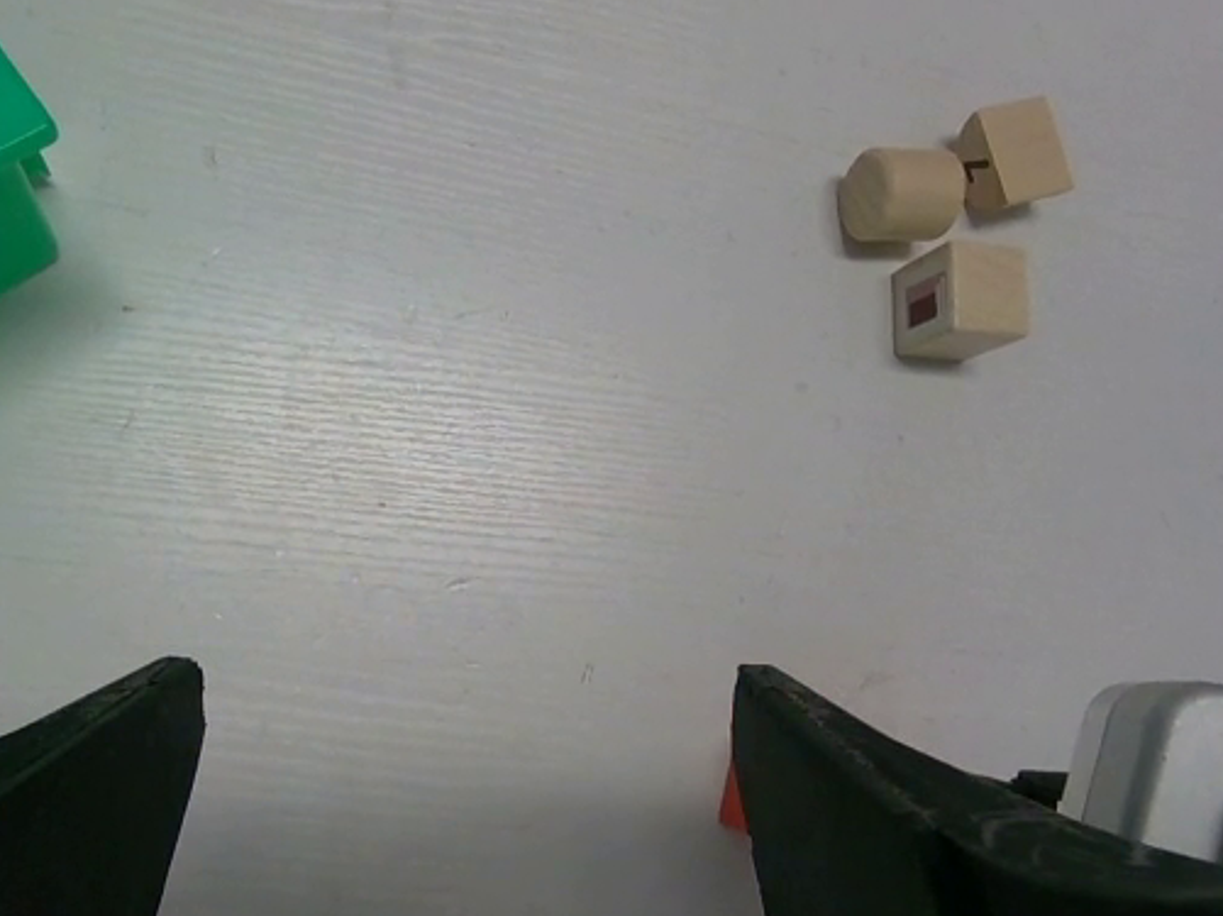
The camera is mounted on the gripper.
Hey, how would you shift the pale cube @ <1016, 155> so it ends up where the little round peg @ <901, 194> is? Use the camera's left/right, up/down and forward/back. In inches, please.
Answer: 1.9 inches left, then 0.9 inches down, then 0.8 inches back
Is the little round peg @ <901, 194> thinner than 1 inch across?
Answer: no
